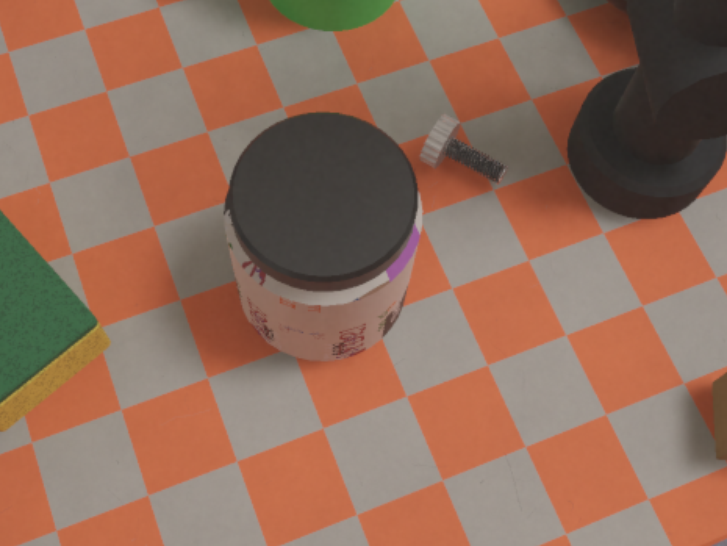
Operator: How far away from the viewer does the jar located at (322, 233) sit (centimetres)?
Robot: approximately 40.2 centimeters
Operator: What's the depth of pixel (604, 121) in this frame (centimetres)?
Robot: approximately 51.3 centimeters
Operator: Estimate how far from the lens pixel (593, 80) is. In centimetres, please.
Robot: approximately 56.4 centimeters
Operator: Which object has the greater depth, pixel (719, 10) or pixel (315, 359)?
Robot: pixel (315, 359)
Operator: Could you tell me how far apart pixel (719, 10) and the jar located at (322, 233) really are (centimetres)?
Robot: approximately 18.7 centimeters
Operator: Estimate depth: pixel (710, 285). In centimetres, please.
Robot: approximately 51.9 centimeters
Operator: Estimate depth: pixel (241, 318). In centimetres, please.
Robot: approximately 50.0 centimeters
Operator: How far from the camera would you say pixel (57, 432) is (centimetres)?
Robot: approximately 47.3 centimeters
